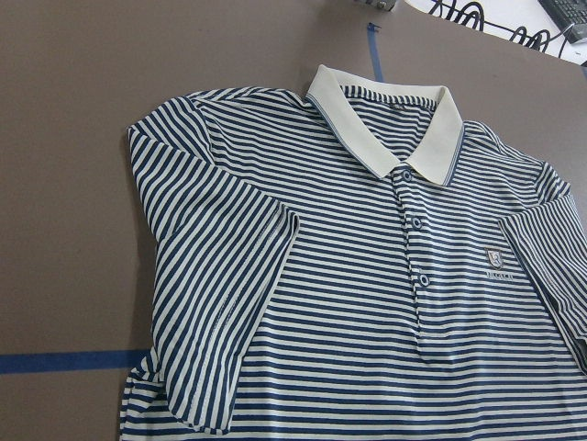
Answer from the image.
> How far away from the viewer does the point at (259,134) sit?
352 millimeters.
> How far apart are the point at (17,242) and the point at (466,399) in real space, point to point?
326 millimeters.
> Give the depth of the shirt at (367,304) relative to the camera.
324 millimeters.
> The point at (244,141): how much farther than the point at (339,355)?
45 millimeters.
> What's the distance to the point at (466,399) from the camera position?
323 millimeters.
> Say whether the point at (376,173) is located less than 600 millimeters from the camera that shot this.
Yes.
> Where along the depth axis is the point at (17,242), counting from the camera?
252 millimeters.
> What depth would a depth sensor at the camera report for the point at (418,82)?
470 millimeters.
